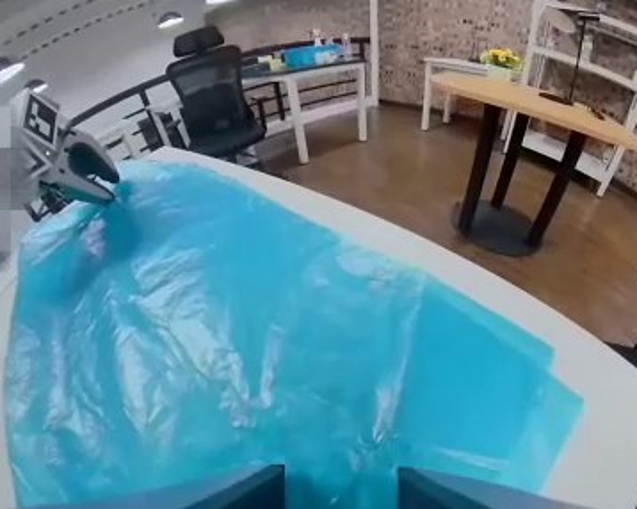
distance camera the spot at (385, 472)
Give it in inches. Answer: The z-distance from the camera to the spot at (385, 472) is 3.3 in.
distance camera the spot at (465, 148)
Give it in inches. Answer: The z-distance from the camera to the spot at (465, 148) is 94.5 in.
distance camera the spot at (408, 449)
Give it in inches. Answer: The z-distance from the camera to the spot at (408, 449) is 3.5 in.
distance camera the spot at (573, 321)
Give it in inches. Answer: The z-distance from the camera to the spot at (573, 321) is 35.3 in.
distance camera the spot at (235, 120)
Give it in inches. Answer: The z-distance from the camera to the spot at (235, 120) is 77.7 in.
